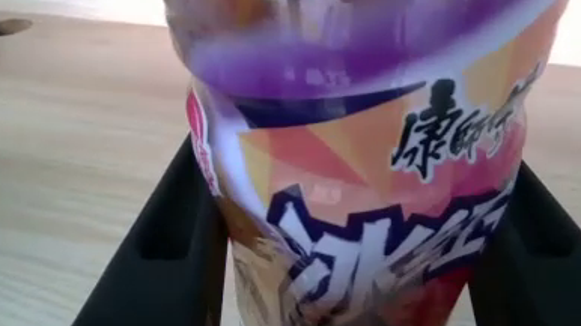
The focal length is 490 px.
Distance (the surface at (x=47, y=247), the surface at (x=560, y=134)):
347 mm
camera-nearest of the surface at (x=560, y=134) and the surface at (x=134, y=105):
the surface at (x=560, y=134)
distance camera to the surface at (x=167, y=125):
389 mm
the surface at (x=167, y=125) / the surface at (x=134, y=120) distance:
30 mm
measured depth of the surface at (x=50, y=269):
268 mm
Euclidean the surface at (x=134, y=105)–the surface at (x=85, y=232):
153 mm
